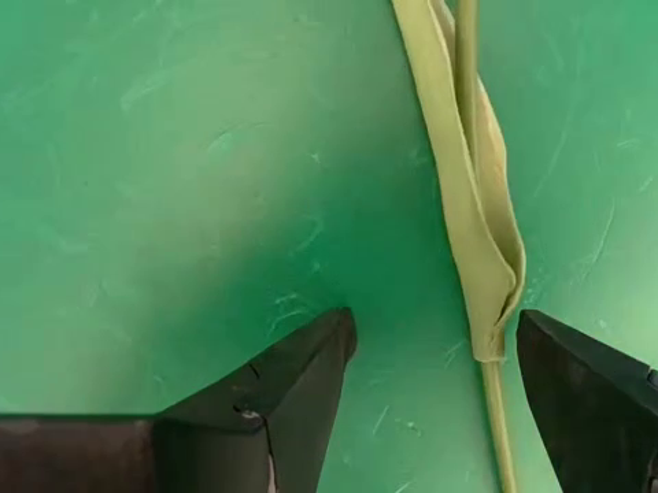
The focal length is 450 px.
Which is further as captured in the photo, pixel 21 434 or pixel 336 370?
pixel 336 370

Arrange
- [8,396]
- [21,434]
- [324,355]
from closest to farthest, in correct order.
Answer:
[21,434]
[324,355]
[8,396]

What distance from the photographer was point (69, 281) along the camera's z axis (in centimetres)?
10.5

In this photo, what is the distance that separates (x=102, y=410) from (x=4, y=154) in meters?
0.06

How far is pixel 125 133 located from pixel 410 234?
0.07 m

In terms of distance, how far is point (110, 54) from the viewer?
0.318ft

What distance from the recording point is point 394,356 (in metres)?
0.11

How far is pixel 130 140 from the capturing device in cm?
10.0

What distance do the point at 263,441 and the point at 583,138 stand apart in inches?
3.72

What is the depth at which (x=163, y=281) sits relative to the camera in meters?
0.11

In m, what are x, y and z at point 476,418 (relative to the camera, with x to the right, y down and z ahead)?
(0.039, 0.045, 0.112)

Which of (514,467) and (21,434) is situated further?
(514,467)

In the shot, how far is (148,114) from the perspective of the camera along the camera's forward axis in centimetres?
9.9

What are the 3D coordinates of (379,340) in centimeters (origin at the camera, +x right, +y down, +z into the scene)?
(1.2, 2.3, 10.8)

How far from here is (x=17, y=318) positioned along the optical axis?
0.349 ft

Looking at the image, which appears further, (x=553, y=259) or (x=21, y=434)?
(x=553, y=259)

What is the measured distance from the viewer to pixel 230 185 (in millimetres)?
101

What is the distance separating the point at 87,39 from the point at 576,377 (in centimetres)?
11.4

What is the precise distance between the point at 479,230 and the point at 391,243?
0.02 metres

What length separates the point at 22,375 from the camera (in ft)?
0.36

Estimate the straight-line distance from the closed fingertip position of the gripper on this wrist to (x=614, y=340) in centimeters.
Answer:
5.3

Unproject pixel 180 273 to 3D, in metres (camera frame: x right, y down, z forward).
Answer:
(-0.033, 0.006, 0.105)

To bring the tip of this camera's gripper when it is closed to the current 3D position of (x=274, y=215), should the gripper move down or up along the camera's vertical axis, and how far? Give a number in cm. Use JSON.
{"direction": "up", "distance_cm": 2.7}

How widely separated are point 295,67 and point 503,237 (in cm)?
6.1

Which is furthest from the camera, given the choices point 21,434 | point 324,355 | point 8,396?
point 8,396

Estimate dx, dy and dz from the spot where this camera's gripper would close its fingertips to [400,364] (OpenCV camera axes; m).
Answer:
(-0.004, 0.009, 0.001)

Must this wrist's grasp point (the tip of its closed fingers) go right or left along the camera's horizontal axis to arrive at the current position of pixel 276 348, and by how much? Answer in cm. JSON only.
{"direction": "left", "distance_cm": 3.2}
